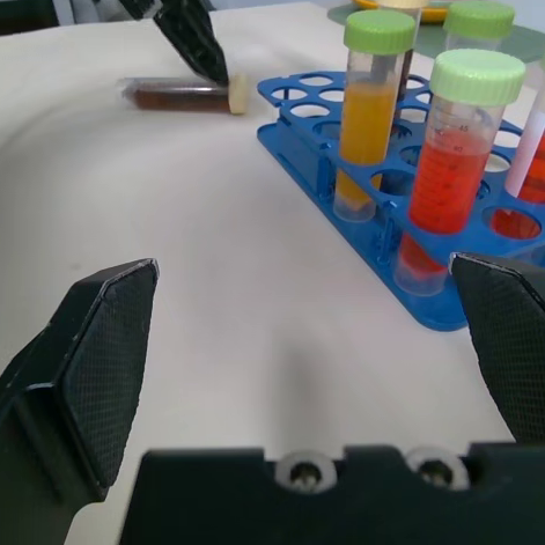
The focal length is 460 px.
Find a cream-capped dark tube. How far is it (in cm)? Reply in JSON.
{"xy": [152, 94], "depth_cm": 39.7}
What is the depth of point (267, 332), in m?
0.22
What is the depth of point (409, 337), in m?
0.22
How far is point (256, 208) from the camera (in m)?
0.30
